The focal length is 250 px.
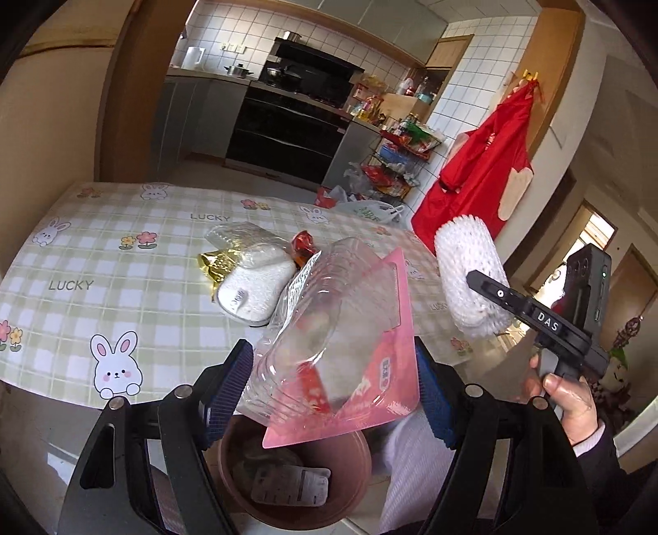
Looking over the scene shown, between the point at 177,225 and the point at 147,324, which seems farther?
the point at 177,225

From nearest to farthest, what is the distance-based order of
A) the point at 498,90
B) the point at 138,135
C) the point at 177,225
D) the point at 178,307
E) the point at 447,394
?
1. the point at 447,394
2. the point at 178,307
3. the point at 177,225
4. the point at 138,135
5. the point at 498,90

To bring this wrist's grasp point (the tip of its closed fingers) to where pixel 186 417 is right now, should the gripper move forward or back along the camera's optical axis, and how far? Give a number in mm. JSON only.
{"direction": "back", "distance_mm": 70}

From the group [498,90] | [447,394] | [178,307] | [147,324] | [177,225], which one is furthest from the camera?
[498,90]

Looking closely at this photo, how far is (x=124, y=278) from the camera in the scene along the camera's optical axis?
1.002ft

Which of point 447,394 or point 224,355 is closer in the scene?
point 447,394

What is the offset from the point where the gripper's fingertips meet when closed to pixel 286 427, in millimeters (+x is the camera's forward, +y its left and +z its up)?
(14, 27, -67)

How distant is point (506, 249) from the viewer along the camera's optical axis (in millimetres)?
1129

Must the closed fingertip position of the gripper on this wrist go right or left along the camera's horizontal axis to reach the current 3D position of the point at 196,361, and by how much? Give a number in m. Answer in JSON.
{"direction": "left", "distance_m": 0.166}

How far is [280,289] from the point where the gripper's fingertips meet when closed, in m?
0.256

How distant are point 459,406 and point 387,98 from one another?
2670 mm

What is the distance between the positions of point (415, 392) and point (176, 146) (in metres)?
1.899

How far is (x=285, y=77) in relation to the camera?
1641mm

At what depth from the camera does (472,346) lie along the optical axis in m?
0.561

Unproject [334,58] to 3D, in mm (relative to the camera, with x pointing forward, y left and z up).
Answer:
(1739, -64, 2025)

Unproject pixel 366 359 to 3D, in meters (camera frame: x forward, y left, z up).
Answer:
(0.118, -0.019, -0.042)

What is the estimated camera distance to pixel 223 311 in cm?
32.3

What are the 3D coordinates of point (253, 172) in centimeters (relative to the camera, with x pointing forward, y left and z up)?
(204.4, 65.5, 89.1)

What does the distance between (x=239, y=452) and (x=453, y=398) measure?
0.552 m

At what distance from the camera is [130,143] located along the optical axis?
60.5 centimetres

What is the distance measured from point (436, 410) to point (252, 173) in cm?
229.5

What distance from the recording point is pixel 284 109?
5.638 feet

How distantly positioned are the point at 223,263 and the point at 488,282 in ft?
1.234

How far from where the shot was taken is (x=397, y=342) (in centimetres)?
11.7

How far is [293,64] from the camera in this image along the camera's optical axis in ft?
5.730

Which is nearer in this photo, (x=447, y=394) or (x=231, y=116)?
(x=447, y=394)

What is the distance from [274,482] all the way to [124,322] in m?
0.430
